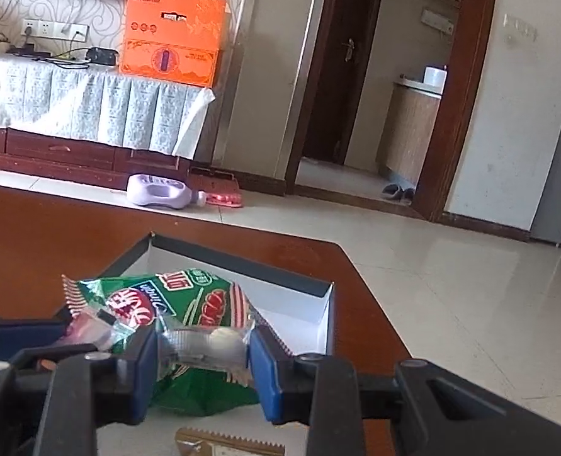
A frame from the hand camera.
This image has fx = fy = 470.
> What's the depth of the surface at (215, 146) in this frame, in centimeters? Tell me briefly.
The range from the camera to the surface at (215, 146) is 237.2 centimeters.
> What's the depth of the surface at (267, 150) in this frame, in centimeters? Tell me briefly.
The range from the camera to the surface at (267, 150) is 243.7 centimeters.
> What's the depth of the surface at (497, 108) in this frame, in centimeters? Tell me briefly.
The range from the camera to the surface at (497, 108) is 261.1 centimeters.
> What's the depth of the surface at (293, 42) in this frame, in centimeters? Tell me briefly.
The range from the camera to the surface at (293, 42) is 224.0 centimeters.
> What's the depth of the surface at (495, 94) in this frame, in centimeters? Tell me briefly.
The range from the camera to the surface at (495, 94) is 257.6 centimeters.
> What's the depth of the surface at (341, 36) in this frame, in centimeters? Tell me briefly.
The range from the camera to the surface at (341, 36) is 352.7 centimeters.
